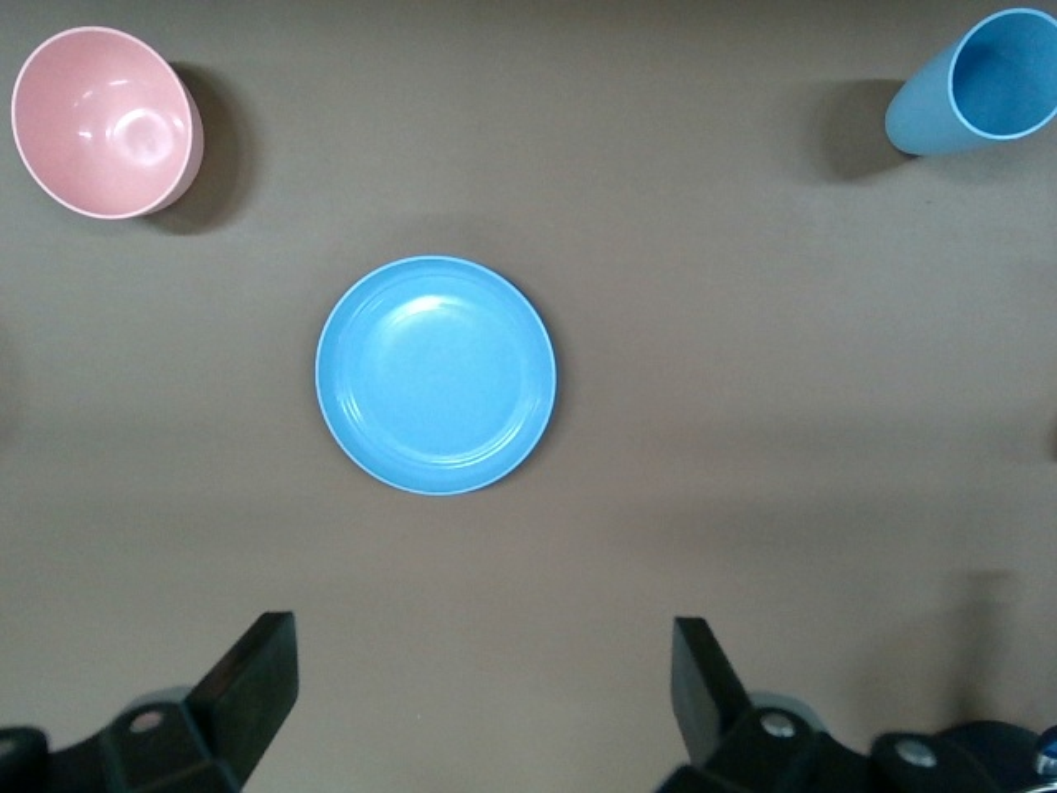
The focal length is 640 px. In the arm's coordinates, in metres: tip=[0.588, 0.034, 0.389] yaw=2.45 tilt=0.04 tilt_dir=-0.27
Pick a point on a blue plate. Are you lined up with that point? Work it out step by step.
Blue plate: at (438, 374)
Going straight down, the gripper lands at: (531, 410)
Offset right in the image ≈ -0.079 m
Offset up in the image ≈ 0.032 m
Image right, in the arm's axes = (cos(yaw), sin(yaw)) = (cos(2.45), sin(2.45)) = (-0.770, 0.638)
Image up, in the arm's axes = (-sin(yaw), cos(yaw)) = (-0.638, -0.770)
Move = offset right × image right + offset up × image up = -0.079 × (-0.770, 0.638) + 0.032 × (-0.638, -0.770) = (0.040, -0.075) m
Target = tip + move = (0.588, 0.034) + (0.040, -0.075) = (0.628, -0.041) m
Length of the move = √(0.040² + (-0.075)²) = 0.085 m
Lined up (within 0.02 m)? 0.085 ≥ 0.02, so no
